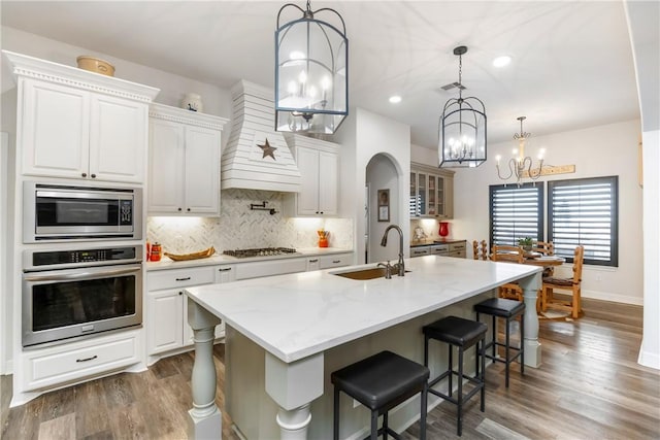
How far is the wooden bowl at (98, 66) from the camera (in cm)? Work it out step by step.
Edge pixels: (76, 60), (115, 70)
Actual span ≈ 33.7 cm
Apparent span = √((115 − 76)² + (70 − 60)²) = 40 px
Focal length ≈ 320 px
Depth = focal length × actual span / apparent span = 320 × 33.7 / 40 = 269.6 cm
